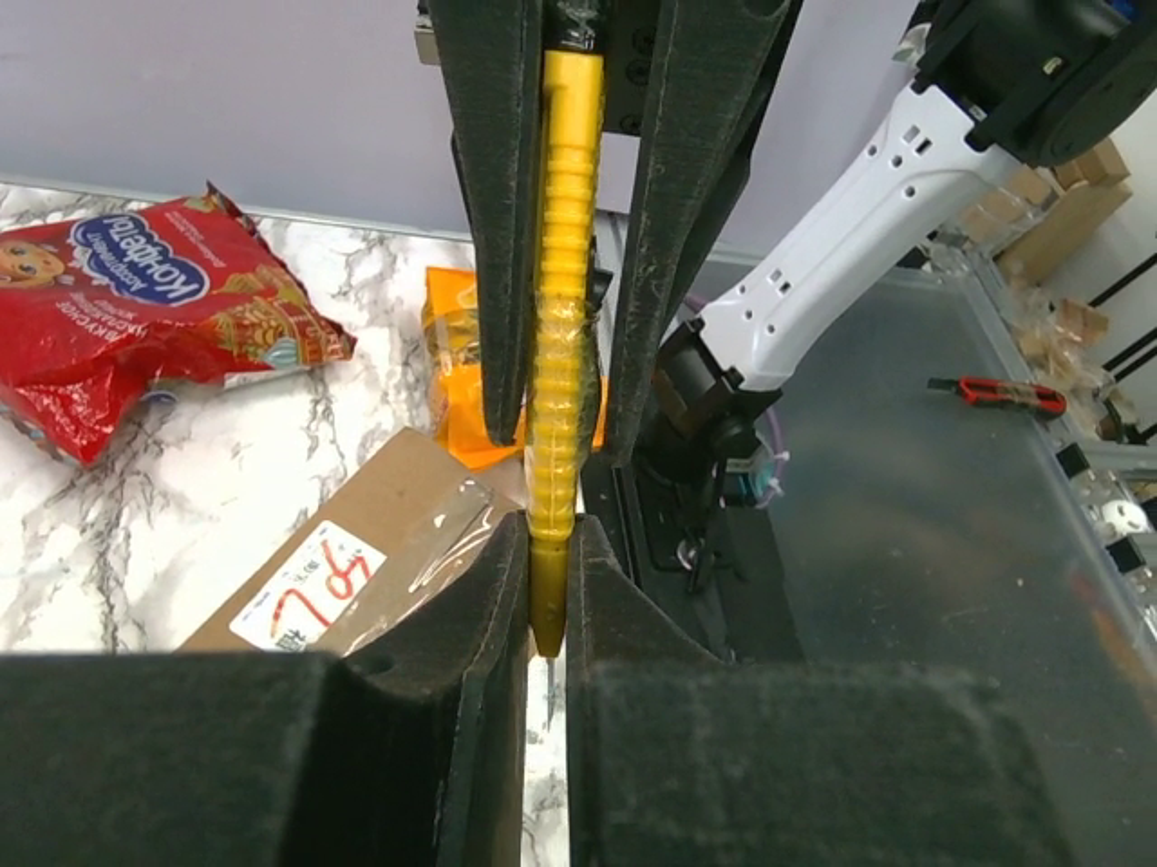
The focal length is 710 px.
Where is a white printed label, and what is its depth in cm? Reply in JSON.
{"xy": [315, 586], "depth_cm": 37.5}
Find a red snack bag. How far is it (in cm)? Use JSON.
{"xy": [118, 302], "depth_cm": 46.6}
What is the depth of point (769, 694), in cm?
3.2
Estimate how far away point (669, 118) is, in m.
0.11
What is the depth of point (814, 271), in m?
0.42
